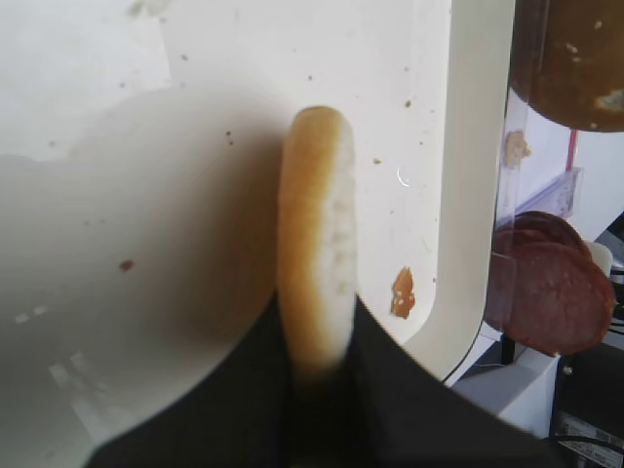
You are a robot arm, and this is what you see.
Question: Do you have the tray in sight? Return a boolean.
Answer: true

